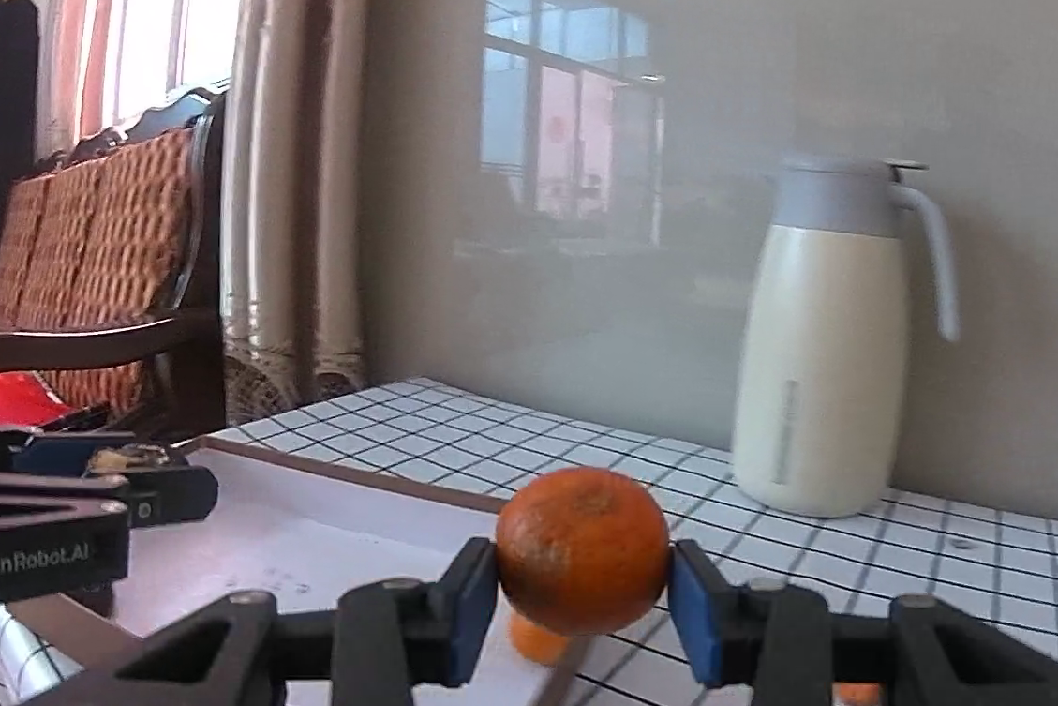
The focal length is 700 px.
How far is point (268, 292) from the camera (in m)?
0.784
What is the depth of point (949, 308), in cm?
44.8
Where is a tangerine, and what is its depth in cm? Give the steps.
Pixel: (583, 549)
Edges: (497, 559), (669, 542)
Size in the image = √((669 − 497)² + (559 − 542)²) = 173 px
True size ≈ 3.3 cm
Depth = focal length × true size ÷ size in the image = 700 × 3.3 ÷ 173 = 13.4 cm
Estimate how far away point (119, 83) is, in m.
1.573
